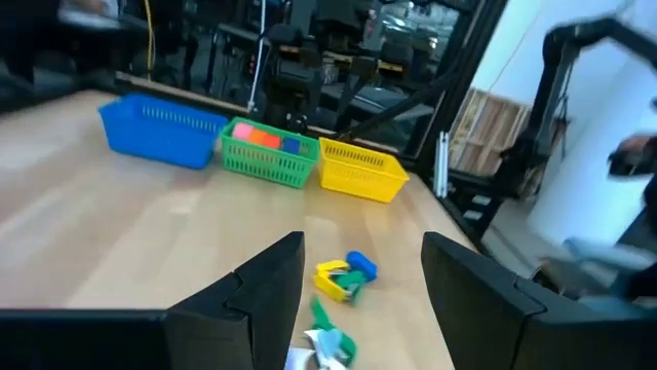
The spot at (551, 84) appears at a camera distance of 74 centimeters.
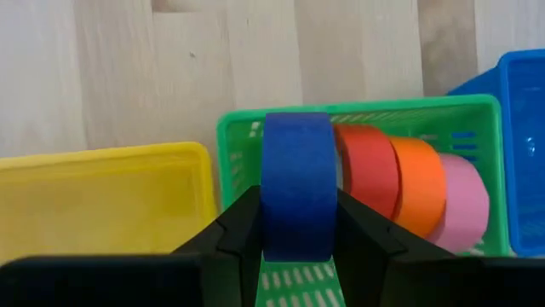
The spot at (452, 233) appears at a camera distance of 16 centimeters.
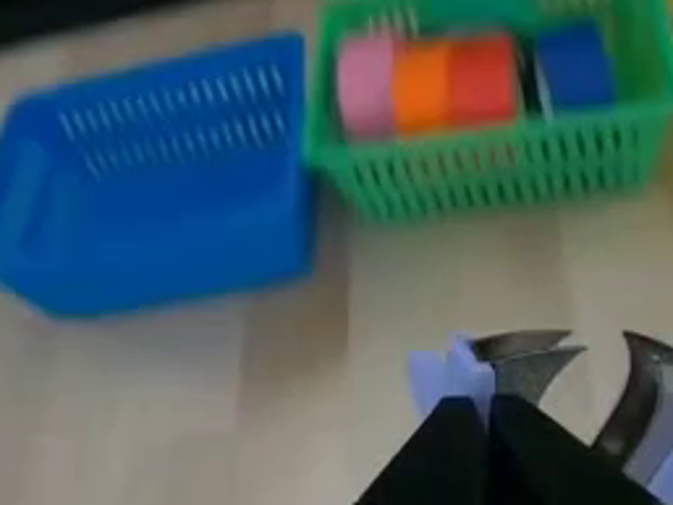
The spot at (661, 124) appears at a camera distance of 32 centimeters.
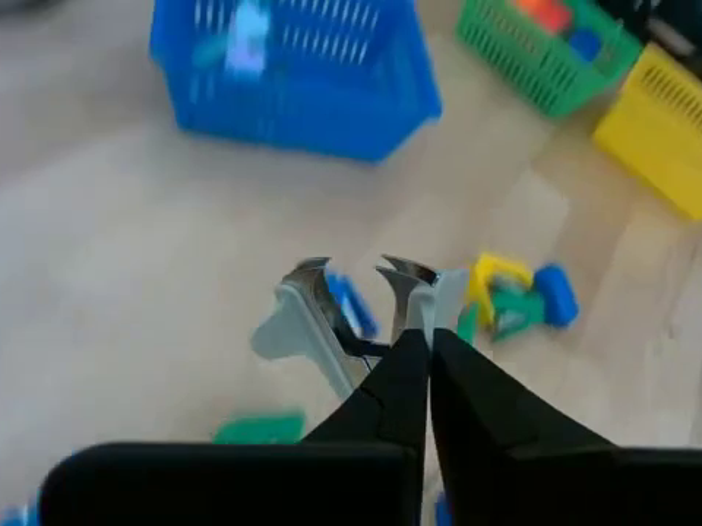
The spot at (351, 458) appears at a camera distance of 3 centimeters.
